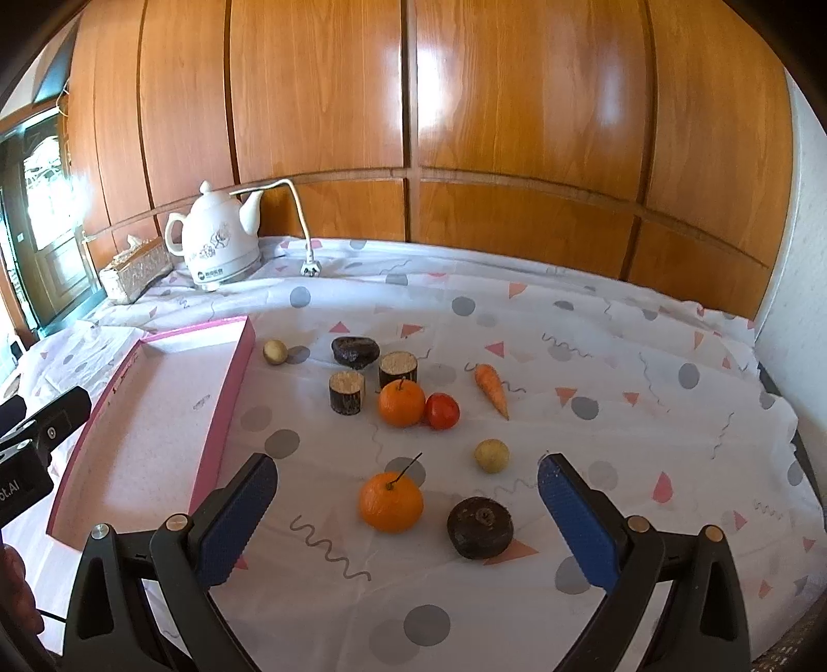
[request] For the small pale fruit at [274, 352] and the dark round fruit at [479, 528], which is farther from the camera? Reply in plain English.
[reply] Between the small pale fruit at [274, 352] and the dark round fruit at [479, 528], the one lying at greater depth is the small pale fruit.
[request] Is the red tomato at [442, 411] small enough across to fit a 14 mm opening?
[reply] No
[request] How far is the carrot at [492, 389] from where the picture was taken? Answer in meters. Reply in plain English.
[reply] Measured from the camera, the carrot at [492, 389] is 0.285 m away.
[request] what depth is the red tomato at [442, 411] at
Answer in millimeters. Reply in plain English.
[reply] The distance between the lens and the red tomato at [442, 411] is 252 mm.
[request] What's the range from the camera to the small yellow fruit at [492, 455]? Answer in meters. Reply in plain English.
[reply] The camera sees the small yellow fruit at [492, 455] at a depth of 0.220 m.
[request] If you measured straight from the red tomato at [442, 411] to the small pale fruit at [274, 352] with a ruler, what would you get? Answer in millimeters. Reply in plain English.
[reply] The straight-line distance between the red tomato at [442, 411] and the small pale fruit at [274, 352] is 183 mm.
